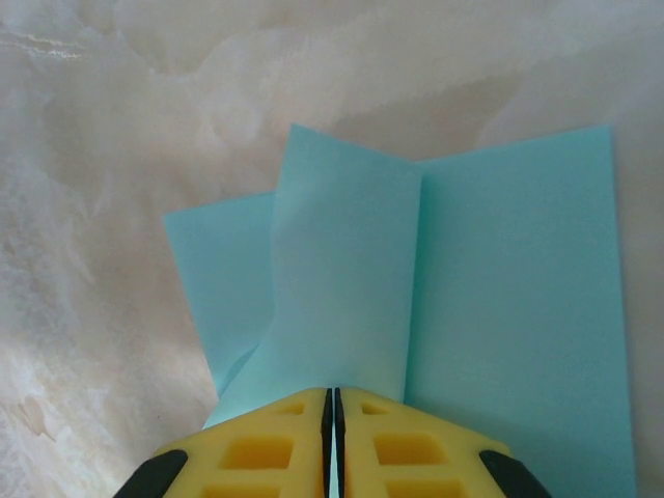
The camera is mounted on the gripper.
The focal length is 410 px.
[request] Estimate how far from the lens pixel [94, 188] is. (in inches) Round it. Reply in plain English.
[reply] In this image, the depth of pixel [94, 188] is roughly 5 inches.
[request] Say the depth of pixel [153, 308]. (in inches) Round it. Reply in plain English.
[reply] In this image, the depth of pixel [153, 308] is roughly 5 inches.
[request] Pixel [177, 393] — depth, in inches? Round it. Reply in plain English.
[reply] From the lens, pixel [177, 393] is about 5 inches away.
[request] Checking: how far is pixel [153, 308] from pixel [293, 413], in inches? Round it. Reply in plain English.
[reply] The 3D distance between pixel [153, 308] and pixel [293, 413] comes to 3 inches.
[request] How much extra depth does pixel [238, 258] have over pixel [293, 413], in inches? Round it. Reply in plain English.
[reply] The depth of pixel [238, 258] exceeds that of pixel [293, 413] by 1 inch.
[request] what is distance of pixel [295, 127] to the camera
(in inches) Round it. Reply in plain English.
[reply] In camera coordinates, pixel [295, 127] has a depth of 3 inches.
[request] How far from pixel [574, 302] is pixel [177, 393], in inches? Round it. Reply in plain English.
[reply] In the real scene, pixel [177, 393] and pixel [574, 302] are separated by 5 inches, point to point.
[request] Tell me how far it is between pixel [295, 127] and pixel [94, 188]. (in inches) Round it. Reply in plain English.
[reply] Measured point to point, pixel [295, 127] and pixel [94, 188] are 3 inches apart.
